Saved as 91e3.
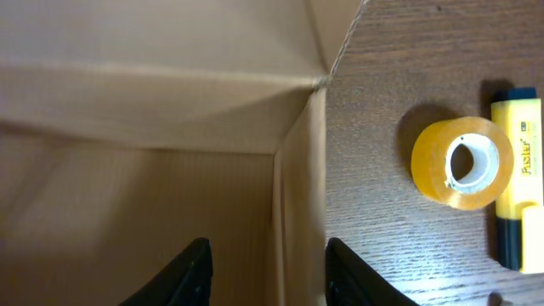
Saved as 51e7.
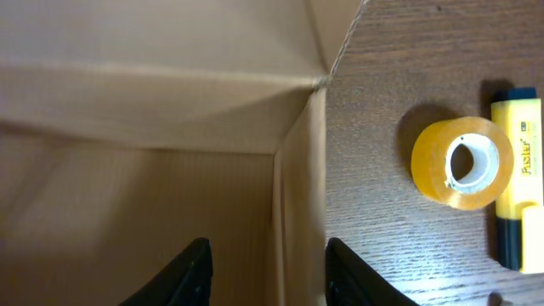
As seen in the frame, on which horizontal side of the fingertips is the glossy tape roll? Right.
